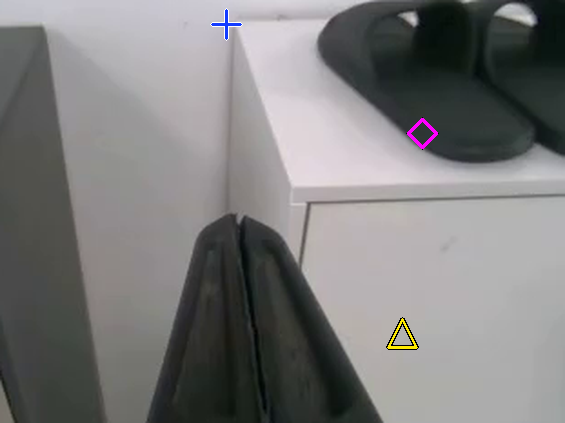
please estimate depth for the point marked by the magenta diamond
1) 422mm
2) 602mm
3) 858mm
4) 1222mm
1
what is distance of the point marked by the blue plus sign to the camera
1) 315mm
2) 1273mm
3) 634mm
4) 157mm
3
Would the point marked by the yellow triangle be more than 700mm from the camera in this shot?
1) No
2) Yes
1
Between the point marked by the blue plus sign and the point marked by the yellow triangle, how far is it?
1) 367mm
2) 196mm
1
